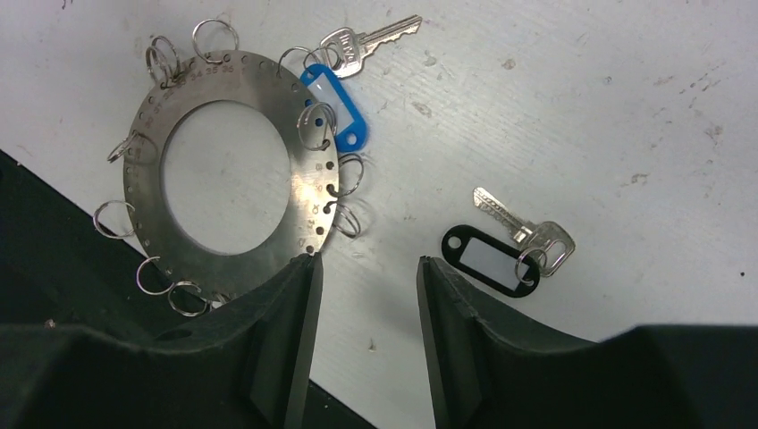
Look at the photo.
If the camera were pointing due south, would the black key tag at (475, 252) be east or west of the blue-tagged key at (319, 79)? Answer: west
Turn the image upside down: which of the black key tag at (475, 252) or the silver key at (354, 45) would now appear higher? Answer: the black key tag
Gripper's trailing side when heading for the black key tag at (475, 252), camera view: right or left? Answer: left
